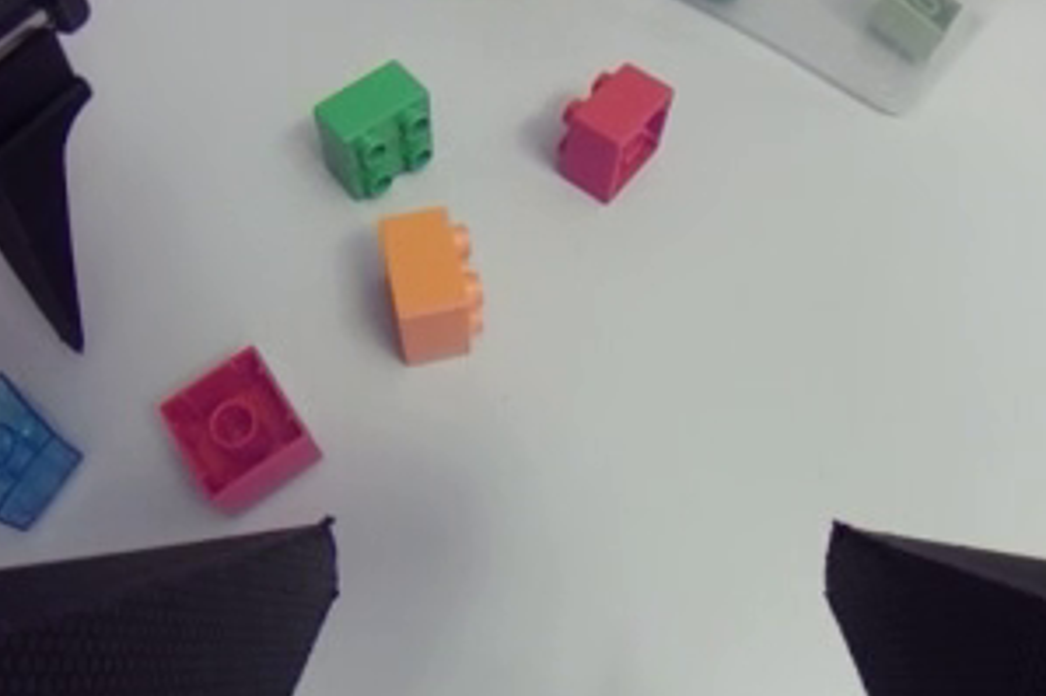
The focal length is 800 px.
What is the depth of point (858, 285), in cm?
25.8
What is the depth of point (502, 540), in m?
0.209
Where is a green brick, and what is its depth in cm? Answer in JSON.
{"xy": [379, 138], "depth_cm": 22.7}
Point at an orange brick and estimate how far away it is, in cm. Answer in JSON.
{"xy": [425, 243], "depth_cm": 20.9}
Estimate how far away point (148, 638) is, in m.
0.056
